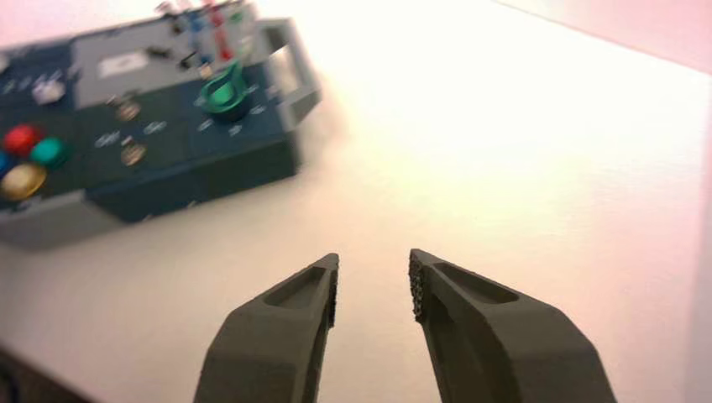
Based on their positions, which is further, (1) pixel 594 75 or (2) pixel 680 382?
(1) pixel 594 75

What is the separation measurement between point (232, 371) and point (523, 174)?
0.43 meters

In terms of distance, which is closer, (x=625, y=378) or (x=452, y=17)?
(x=625, y=378)

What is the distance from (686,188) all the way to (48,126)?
0.72 meters

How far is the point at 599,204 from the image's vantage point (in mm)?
417

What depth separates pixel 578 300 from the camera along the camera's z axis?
372 millimetres

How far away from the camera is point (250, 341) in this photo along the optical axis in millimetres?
72

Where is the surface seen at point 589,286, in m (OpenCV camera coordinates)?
(0.251, 0.093, 0.378)

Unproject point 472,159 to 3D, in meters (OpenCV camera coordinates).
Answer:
(0.146, -0.050, 0.441)

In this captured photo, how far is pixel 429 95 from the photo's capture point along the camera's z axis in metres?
0.48

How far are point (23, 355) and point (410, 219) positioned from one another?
416 millimetres

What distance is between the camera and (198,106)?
0.37 metres

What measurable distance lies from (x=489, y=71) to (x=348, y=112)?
208 millimetres

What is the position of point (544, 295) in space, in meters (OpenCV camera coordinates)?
(0.200, 0.101, 0.374)

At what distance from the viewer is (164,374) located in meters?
0.34

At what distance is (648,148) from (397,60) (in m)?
0.34

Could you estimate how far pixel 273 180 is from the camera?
42.2 cm

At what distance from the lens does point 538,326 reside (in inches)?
3.02

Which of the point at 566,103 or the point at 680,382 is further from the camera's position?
the point at 566,103

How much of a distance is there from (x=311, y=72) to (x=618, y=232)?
0.39 m

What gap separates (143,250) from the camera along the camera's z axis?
0.39 metres
